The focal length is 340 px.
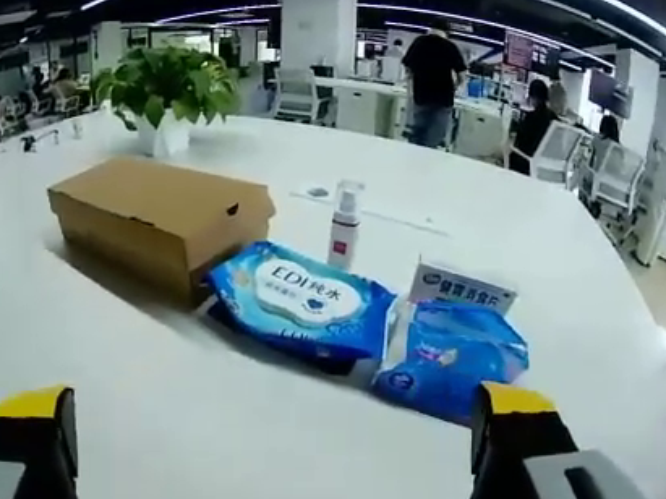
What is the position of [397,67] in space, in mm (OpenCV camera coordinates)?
(1179, -2967, 5008)

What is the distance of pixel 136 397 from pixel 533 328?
439 mm

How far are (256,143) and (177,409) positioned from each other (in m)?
0.818

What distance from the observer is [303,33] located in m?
4.847

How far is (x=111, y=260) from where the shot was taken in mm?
367

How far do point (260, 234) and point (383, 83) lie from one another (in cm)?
521.7

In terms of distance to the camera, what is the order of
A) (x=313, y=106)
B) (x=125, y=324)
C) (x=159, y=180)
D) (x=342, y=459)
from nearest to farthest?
(x=342, y=459) < (x=125, y=324) < (x=159, y=180) < (x=313, y=106)

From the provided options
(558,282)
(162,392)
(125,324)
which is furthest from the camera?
(558,282)

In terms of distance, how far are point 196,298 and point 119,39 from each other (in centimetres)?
709.8

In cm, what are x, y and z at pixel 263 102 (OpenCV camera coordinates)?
(-98.9, -221.3, 471.9)

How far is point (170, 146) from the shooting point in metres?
0.775

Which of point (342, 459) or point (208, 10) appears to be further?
point (208, 10)

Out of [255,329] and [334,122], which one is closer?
[255,329]

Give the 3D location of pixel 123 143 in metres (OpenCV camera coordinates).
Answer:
(-0.645, -0.339, 0.887)

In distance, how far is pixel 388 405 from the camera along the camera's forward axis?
0.269 m

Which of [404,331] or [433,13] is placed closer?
[404,331]

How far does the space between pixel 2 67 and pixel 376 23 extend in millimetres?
7027

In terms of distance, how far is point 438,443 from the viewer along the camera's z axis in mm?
239

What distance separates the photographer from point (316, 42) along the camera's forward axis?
15.967 feet

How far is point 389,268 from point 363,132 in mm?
2966

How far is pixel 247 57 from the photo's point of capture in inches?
209.27

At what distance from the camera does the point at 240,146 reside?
2.869 feet

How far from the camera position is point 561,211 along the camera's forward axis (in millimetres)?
741
